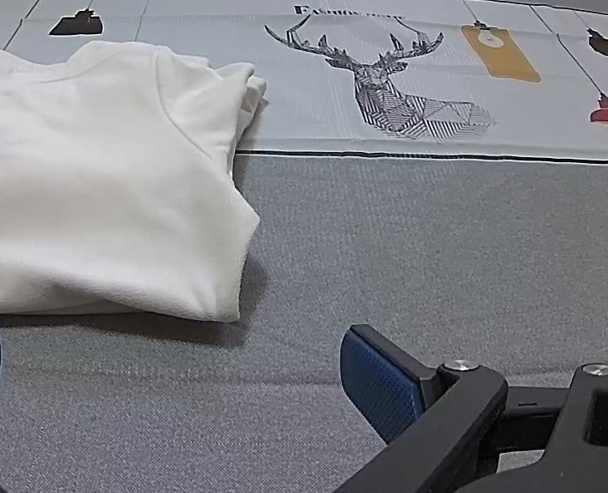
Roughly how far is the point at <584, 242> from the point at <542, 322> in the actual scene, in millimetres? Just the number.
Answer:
90
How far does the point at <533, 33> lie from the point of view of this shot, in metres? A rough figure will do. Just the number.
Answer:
0.67
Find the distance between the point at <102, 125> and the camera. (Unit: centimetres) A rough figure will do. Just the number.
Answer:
40
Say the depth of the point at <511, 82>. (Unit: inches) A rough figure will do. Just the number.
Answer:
23
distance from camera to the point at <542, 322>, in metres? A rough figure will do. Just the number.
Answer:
0.37
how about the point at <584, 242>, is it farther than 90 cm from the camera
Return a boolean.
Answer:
false
